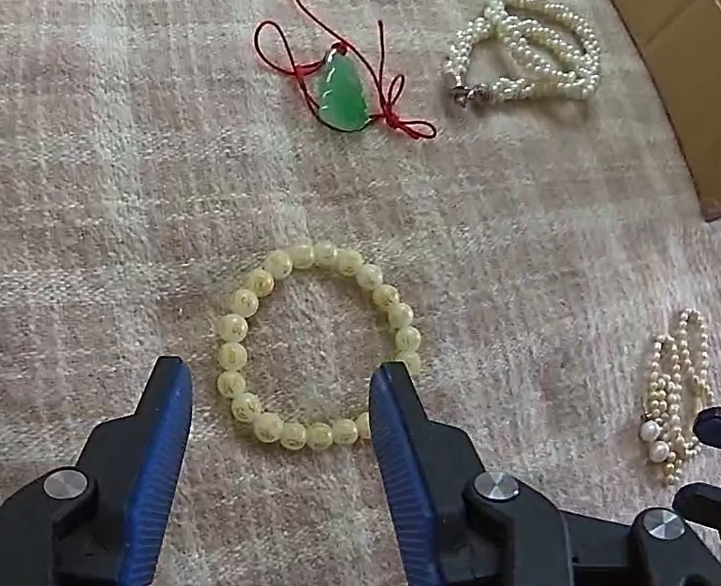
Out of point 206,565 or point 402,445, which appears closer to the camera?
point 402,445

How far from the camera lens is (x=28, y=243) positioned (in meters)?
0.13

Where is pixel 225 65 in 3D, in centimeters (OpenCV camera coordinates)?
(-4.2, -7.2, 16.9)

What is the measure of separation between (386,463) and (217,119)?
11.3 centimetres

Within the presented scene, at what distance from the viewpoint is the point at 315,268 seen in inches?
6.56

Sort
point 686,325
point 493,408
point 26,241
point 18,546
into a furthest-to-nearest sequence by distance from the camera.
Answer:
point 686,325 > point 493,408 > point 26,241 > point 18,546

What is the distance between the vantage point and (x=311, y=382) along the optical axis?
0.522 ft

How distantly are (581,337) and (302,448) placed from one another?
112 mm

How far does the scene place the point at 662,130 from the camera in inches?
10.45

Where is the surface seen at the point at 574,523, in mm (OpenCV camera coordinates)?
(34, 36, 81)

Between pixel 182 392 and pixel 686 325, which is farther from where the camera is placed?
pixel 686 325

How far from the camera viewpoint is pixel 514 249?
0.655 ft

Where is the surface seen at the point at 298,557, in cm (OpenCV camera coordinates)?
(-1.5, 7.3, 14.6)

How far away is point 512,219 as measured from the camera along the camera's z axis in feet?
0.67

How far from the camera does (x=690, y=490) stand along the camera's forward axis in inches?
6.67

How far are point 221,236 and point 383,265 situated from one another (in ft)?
0.17

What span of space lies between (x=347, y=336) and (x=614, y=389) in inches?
4.48

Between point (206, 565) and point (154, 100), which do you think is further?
point (154, 100)

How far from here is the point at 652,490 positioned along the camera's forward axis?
8.15 inches

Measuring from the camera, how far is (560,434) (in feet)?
0.63

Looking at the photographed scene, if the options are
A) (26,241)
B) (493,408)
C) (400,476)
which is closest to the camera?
(400,476)

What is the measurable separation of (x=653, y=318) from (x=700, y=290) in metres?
0.05

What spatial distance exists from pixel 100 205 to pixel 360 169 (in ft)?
0.27
